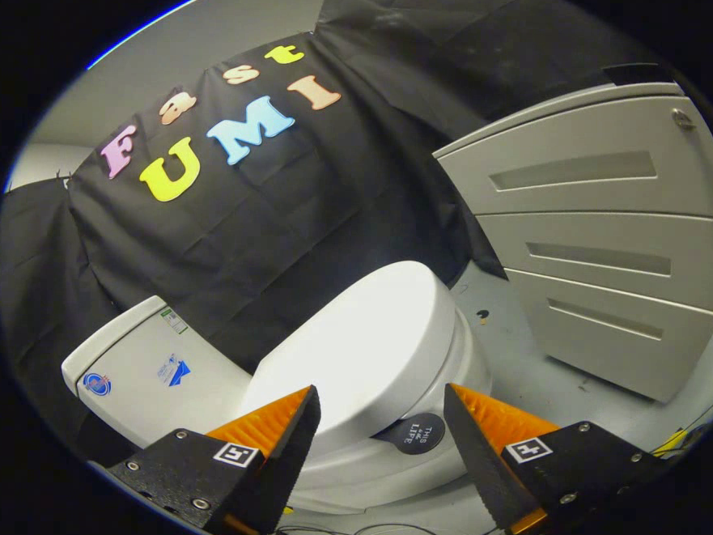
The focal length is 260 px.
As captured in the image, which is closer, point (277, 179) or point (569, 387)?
point (569, 387)

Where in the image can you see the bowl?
(378, 463)

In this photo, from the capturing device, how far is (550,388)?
395mm

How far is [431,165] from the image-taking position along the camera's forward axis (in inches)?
41.08

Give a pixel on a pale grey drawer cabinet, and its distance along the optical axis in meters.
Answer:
(604, 236), 0.176 meters

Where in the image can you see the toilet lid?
(361, 357)

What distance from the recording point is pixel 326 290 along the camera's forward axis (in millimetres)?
1049

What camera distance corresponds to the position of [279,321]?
1.031 m

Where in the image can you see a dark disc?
(418,434)

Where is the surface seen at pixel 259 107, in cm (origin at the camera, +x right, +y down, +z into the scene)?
(-50.9, -91.1, 102.3)

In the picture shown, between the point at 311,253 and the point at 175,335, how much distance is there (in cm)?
67.9

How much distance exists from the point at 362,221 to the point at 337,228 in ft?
0.342

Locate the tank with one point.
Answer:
(142, 373)

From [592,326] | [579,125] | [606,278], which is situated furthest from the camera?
[592,326]

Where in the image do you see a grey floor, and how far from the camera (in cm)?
(546, 373), 43.2 cm

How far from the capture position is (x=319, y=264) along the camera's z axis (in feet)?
3.430

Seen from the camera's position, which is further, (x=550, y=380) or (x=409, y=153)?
(x=409, y=153)

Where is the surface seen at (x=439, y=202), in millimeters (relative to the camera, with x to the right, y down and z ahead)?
(360, -332, 1098)

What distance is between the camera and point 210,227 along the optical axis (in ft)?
3.291

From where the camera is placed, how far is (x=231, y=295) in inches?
39.69

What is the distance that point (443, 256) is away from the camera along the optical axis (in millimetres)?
1116

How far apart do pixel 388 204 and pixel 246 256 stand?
0.636 metres

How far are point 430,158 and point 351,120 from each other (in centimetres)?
42.1
